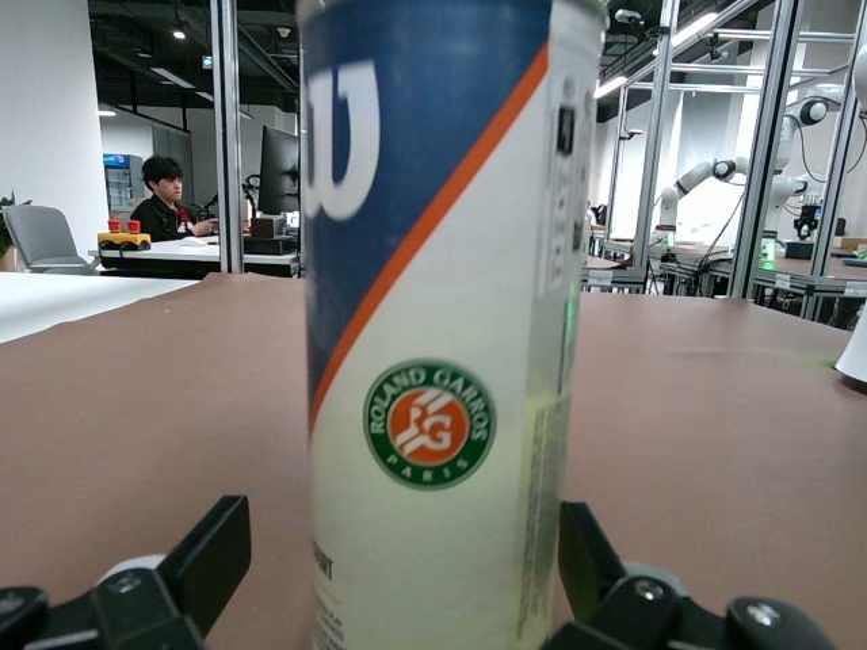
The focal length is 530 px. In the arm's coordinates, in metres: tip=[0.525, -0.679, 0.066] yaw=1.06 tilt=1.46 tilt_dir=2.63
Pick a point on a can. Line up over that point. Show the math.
Can: pixel (450, 111)
Spot straight below the gripper: below the picture
Gap right in the picture ≈ 0.010 m
Gap up in the picture ≈ -0.044 m (as if seen from straight overhead; perspective puts the point's pixel above the landing spot)
Picture right, in the arm's axes = (cos(yaw), sin(yaw)) = (cos(1.06), sin(1.06)) = (0.489, 0.872)
Picture up, in the arm's axes = (-sin(yaw), cos(yaw)) = (-0.872, 0.489)
Move = gap right · picture right + gap up · picture up = 0.010 · (0.489, 0.872) + (-0.044) · (-0.872, 0.489) = (0.043, -0.013) m
Target = tip + move = (0.525, -0.679) + (0.043, -0.013) = (0.568, -0.692) m
Distance to move = √(0.043² + (-0.013)²) = 0.045 m
Lined up before moving (within 0.02 m)? 0.045 ≥ 0.02, so no
